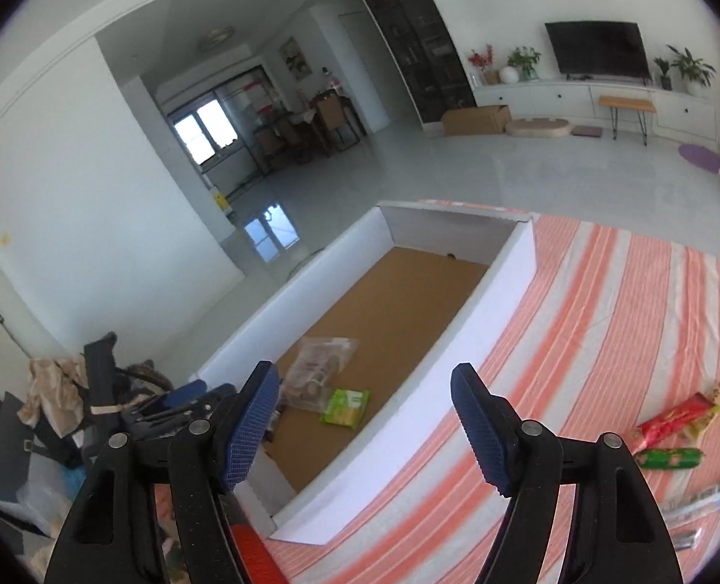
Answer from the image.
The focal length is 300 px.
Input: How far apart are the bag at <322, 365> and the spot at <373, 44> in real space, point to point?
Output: 470.2 cm
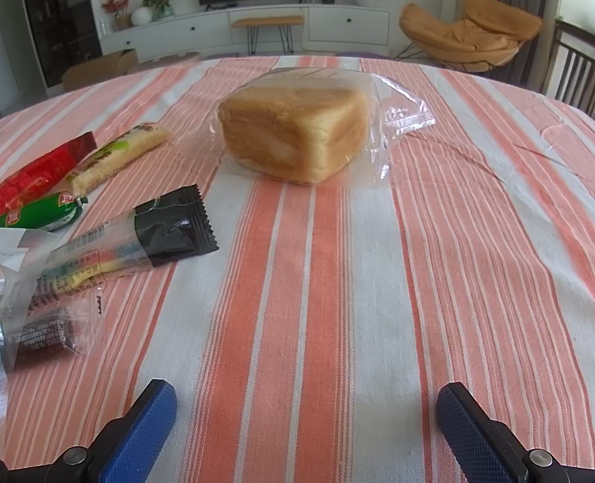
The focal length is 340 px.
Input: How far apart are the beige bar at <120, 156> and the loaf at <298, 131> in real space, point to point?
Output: 13.5 cm
